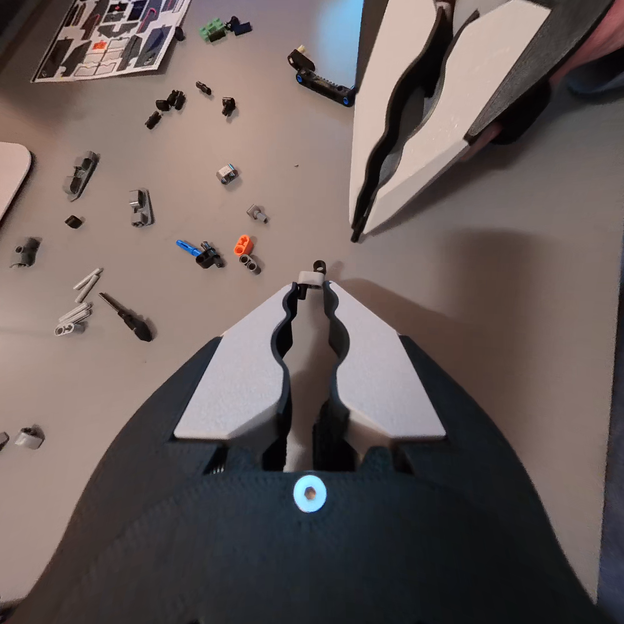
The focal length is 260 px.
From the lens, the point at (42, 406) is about 7.1 inches away.
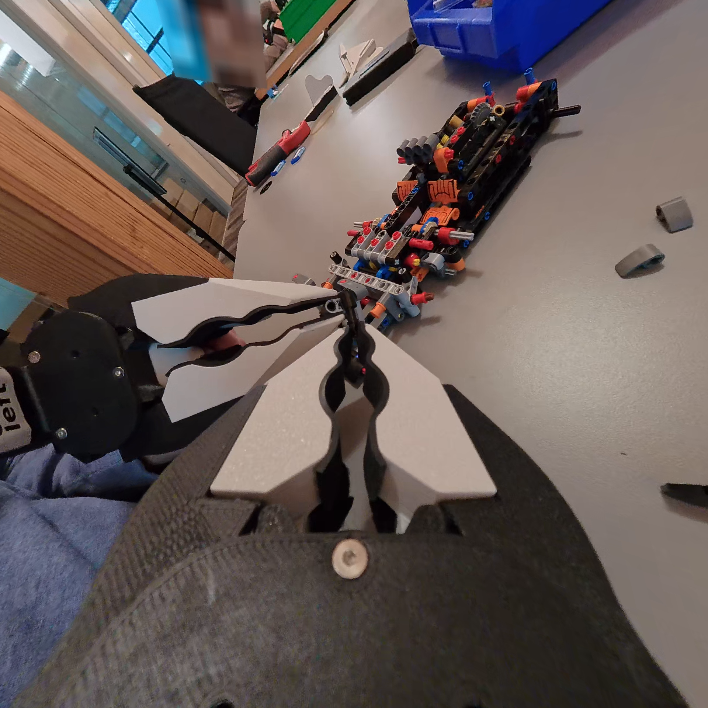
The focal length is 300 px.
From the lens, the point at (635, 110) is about 7.0 inches away.
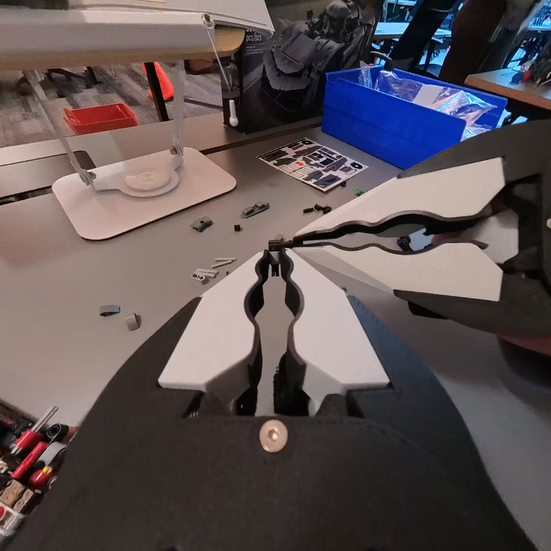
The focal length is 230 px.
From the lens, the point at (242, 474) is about 1.7 inches away.
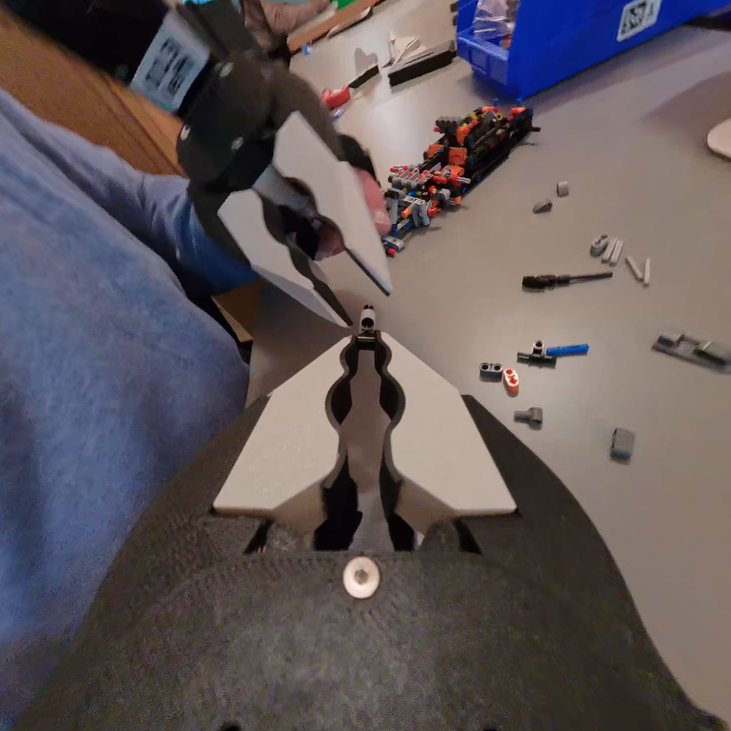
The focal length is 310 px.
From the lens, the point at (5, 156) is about 7.9 inches away.
